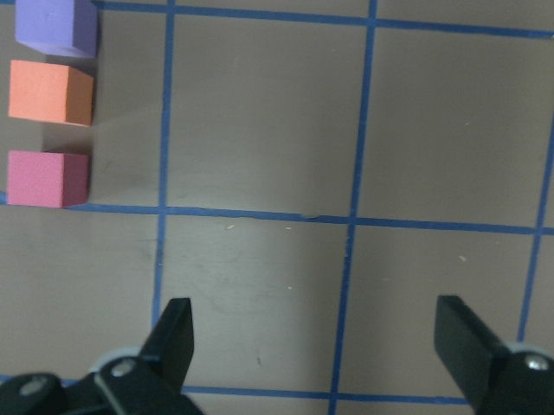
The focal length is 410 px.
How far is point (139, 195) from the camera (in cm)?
50.2
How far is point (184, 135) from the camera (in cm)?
49.4
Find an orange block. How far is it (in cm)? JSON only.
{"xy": [48, 92], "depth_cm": 42.8}
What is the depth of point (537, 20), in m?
0.49
